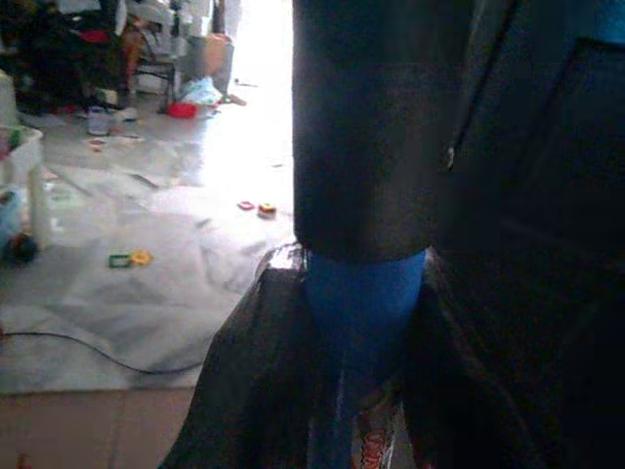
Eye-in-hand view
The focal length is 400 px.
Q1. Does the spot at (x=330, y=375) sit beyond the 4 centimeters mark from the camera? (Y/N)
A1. Y

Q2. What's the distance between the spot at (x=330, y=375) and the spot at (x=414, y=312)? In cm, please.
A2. A string stretched from the spot at (x=330, y=375) to the spot at (x=414, y=312) would measure 2 centimeters.

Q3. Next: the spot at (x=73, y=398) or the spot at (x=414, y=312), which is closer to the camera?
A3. Looking at the spot at (x=73, y=398) and the spot at (x=414, y=312), what sits nearer the lens is the spot at (x=414, y=312).

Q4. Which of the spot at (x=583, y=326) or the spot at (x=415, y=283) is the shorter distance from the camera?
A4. Between the spot at (x=415, y=283) and the spot at (x=583, y=326), the nearer to the camera turns out to be the spot at (x=415, y=283).

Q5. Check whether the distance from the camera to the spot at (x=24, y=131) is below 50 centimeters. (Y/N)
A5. N

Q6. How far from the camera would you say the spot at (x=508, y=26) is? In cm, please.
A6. As far as I can tell, the spot at (x=508, y=26) is 73 centimeters from the camera.

